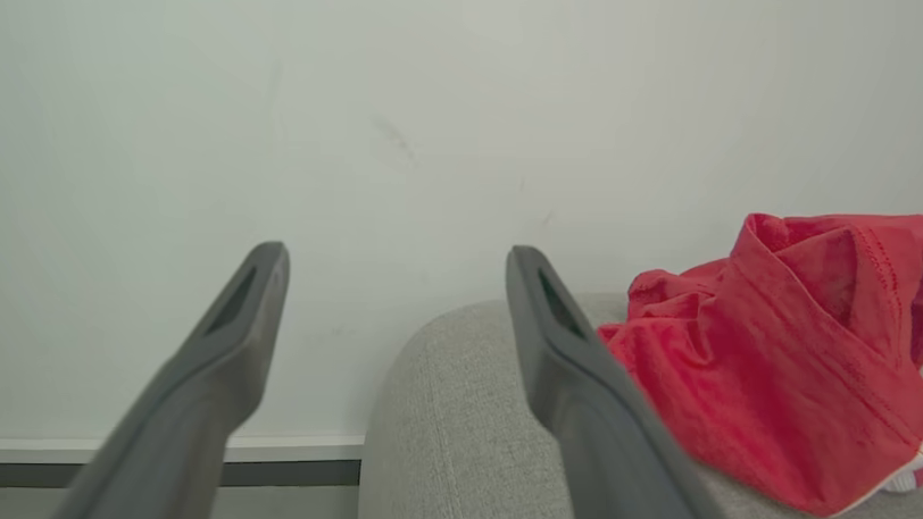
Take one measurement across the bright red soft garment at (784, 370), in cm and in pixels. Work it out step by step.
Physical size ≈ 12.9 cm
Edge pixels: (784, 502), (786, 218)
Apparent size = sqrt((786 - 784)^2 + (502 - 218)^2) = 284 px
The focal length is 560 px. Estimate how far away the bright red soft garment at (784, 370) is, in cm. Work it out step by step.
Depth = focal length * physical size / apparent size = 560 * 12.9 / 284 = 25.4 cm
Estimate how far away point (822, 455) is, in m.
0.226
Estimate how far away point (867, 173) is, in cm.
56.9
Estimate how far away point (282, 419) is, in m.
0.629
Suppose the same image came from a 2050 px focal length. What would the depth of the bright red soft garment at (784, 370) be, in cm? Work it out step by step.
Depth = focal length * physical size / apparent size = 2050 * 12.9 / 284 = 93.1 cm
